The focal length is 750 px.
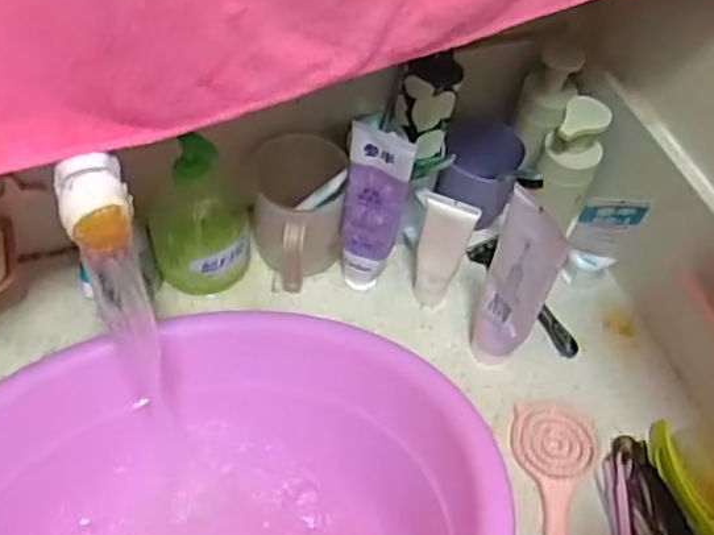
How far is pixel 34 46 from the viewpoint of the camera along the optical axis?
387mm

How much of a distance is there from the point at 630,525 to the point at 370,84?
42.9cm

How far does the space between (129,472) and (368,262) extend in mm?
270

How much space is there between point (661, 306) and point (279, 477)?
378 millimetres

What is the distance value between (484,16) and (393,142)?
0.422 ft

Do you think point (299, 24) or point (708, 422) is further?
point (708, 422)

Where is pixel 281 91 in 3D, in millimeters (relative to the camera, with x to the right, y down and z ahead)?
(-46, -108, 462)

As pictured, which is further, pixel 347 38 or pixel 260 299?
pixel 260 299

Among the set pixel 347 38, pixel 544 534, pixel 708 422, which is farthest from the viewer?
pixel 708 422

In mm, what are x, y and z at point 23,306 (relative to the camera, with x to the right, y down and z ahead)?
(-296, 34, 669)

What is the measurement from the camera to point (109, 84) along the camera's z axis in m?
0.413

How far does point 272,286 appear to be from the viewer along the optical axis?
697 millimetres

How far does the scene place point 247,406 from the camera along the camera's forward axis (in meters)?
0.658

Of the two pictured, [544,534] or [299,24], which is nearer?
[299,24]

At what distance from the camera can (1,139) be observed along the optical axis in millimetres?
432

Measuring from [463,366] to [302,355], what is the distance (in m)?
0.142

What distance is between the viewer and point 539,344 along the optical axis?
683 millimetres

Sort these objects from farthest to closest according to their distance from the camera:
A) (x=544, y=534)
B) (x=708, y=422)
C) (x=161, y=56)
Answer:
(x=708, y=422)
(x=544, y=534)
(x=161, y=56)

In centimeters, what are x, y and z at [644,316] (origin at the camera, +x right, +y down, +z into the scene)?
(26.9, 4.6, 70.1)

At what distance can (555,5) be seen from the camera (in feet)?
1.628

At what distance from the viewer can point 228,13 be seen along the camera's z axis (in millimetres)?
402

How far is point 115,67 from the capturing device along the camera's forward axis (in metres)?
0.403

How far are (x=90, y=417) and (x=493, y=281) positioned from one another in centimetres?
34.9
